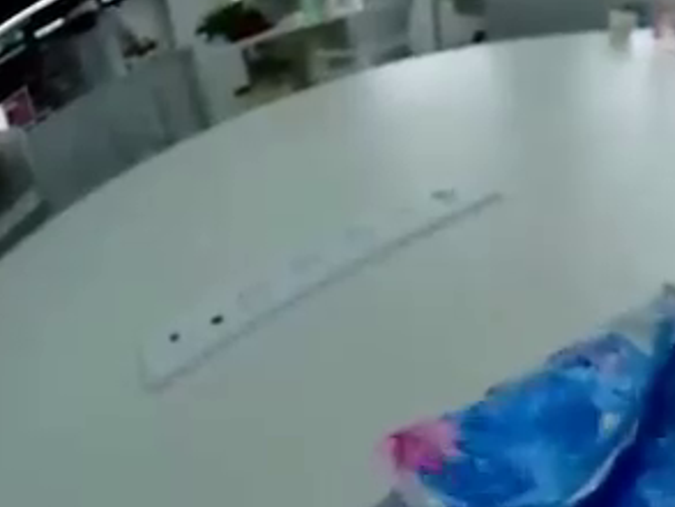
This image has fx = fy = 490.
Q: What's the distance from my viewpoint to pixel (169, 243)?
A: 46.7 cm
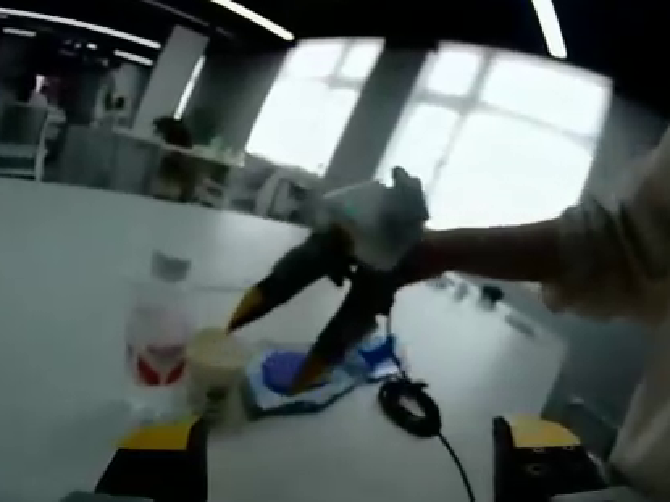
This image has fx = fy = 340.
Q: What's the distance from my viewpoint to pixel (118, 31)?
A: 386.9 cm
